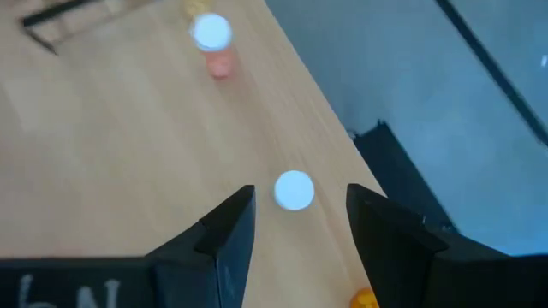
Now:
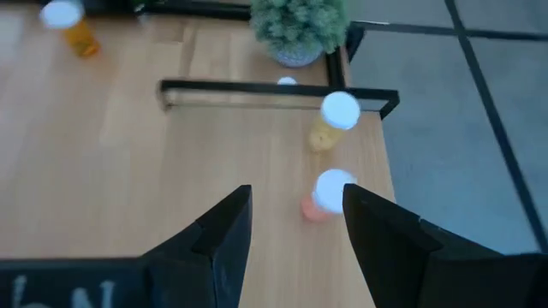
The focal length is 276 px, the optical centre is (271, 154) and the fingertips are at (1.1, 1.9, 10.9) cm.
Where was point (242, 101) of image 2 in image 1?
[118, 8]
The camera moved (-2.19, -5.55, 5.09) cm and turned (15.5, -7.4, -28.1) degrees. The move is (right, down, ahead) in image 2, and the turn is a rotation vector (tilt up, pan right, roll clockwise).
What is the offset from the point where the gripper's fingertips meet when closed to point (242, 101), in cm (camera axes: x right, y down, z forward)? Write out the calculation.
In image 1: (118, 8)
Lens distortion: small
With the camera's turn undone = (118, 8) rotated by (-15.5, 7.4, 28.1) degrees = (230, 58)
Parallax in y = 58 - 101 = -43 px
Pixels from centre = 58 - 154 = -96 px
Depth = (focal length * move down - pixels from centre * move ahead) / parallax = (276 * (-5.55) - (-96) * 5.09) / (-43) = (-1531.8 - (-488.64)) / (-43) = -1043.16 / (-43) = 24.3 cm
Right of the camera = (x - centre x) * depth / focal length = (242 - 271) * 24.3 / 276 = -2.6 cm
Down from the camera = (y - centre y) * depth / focal length = (101 - 154) * 24.3 / 276 = -4.7 cm
From the fingertips = (right, down, depth) - fingertips = (-2.6, -4.7, 24.3) - (1.1, 1.9, 10.9) = (-3.7, -6.6, 13.4) cm
Is that point where the fingertips would close? no
